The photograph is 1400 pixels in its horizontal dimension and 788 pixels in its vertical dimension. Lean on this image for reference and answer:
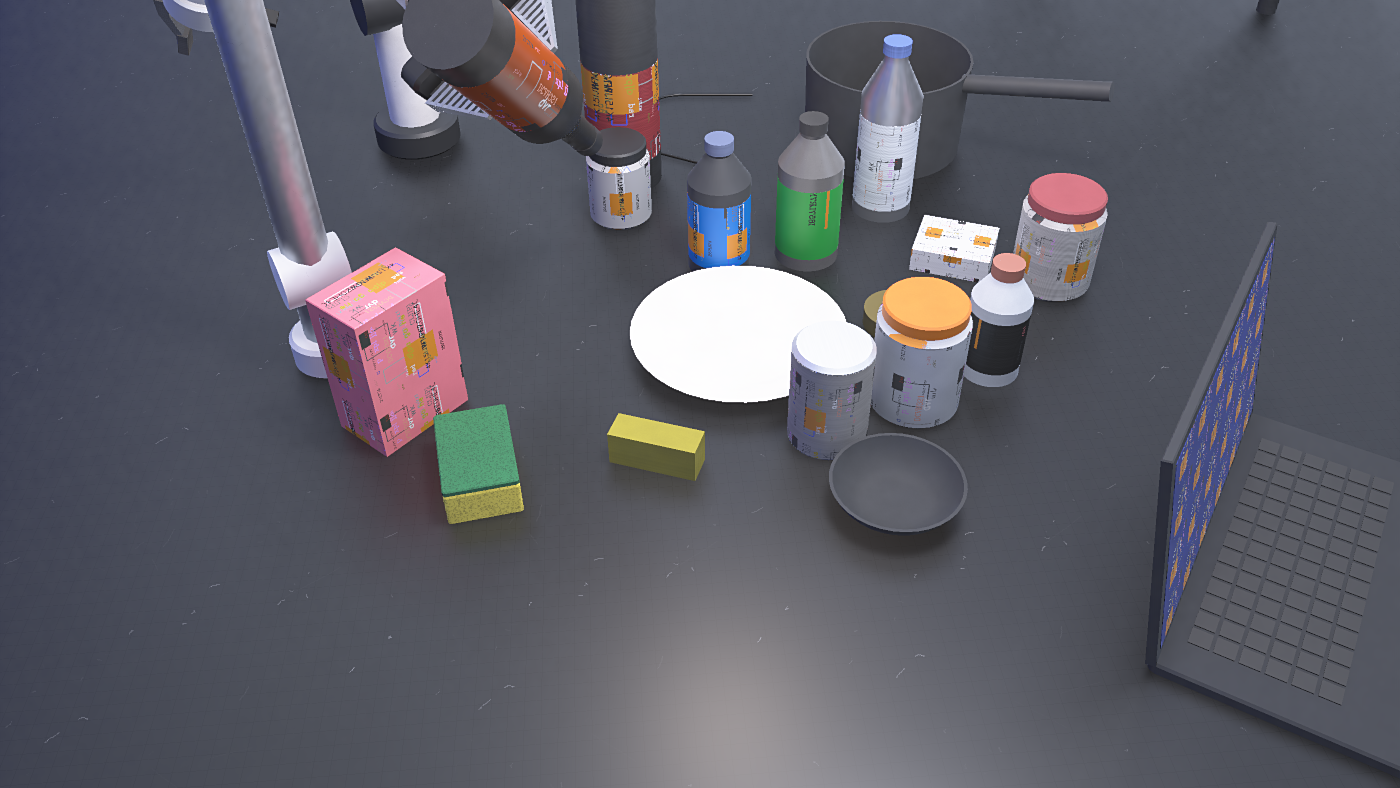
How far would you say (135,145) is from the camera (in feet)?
5.000

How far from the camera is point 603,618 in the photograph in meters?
0.955

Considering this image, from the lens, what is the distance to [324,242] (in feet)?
3.638

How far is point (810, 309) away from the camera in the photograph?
48.53 inches

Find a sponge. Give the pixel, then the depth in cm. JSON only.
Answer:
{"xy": [477, 464], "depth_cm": 103.0}

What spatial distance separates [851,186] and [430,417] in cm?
60.3

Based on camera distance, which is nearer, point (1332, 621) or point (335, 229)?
point (1332, 621)

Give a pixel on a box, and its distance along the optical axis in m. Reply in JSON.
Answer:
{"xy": [954, 248], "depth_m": 1.286}

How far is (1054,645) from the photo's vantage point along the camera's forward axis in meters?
0.931

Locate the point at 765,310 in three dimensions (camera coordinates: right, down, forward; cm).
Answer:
(6.9, -8.7, 124.8)

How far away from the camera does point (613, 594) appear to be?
973mm

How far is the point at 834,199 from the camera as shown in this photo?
1.256 m

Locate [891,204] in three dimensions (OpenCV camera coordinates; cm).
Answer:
(21.9, -21.6, 136.0)

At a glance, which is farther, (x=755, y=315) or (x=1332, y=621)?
(x=755, y=315)

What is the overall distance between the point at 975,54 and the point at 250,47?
1.064m

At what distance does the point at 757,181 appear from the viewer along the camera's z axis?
1.445 metres

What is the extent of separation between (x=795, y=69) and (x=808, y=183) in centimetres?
49.3

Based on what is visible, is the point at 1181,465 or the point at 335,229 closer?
the point at 1181,465

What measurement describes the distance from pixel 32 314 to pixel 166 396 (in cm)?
22.9
